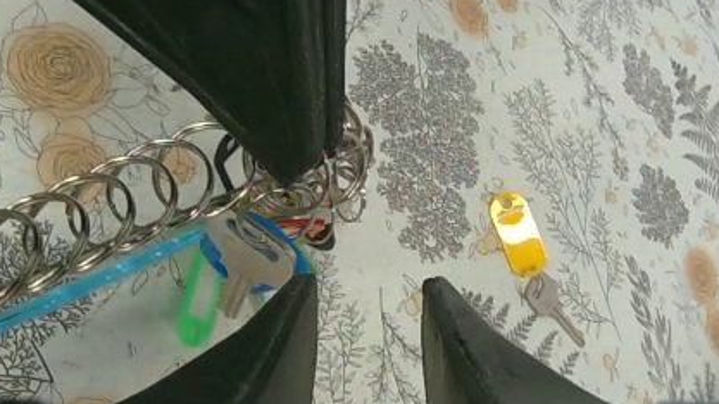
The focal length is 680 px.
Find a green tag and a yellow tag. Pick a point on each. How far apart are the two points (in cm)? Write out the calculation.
Green tag: at (195, 327), depth ≈ 26.9 cm
Yellow tag: at (509, 211), depth ≈ 37.7 cm
Gap in the image plane ≈ 15.4 cm
Depth gap = 37.7 - 26.9 = 10.8 cm
Total distance = √(gap in the image plane² + depth gap²) = √(15.4² + 10.8²) = 18.8 cm
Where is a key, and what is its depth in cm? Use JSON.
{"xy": [543, 292], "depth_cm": 37.9}
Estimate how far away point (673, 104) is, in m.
0.506
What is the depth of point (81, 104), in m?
0.265
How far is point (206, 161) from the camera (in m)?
0.272
